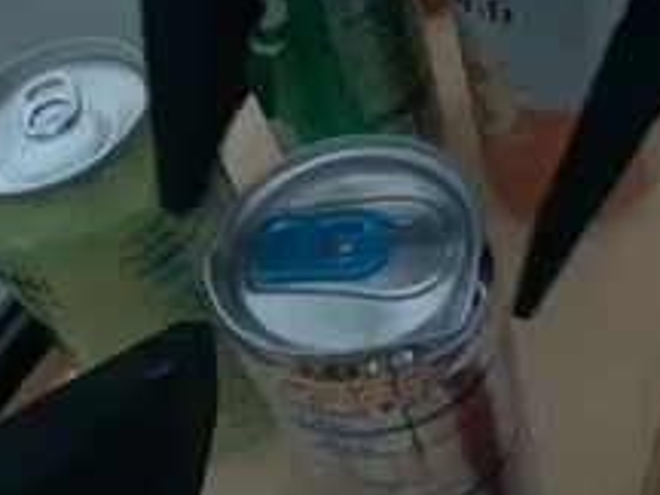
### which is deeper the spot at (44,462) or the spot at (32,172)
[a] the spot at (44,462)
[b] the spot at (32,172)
b

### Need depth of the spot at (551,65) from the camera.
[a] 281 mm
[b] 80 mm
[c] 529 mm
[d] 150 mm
a

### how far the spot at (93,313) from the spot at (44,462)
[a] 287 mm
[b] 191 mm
b

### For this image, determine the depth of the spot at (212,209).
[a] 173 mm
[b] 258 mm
b

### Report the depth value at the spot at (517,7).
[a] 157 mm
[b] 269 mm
b

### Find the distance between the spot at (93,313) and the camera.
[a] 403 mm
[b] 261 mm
b

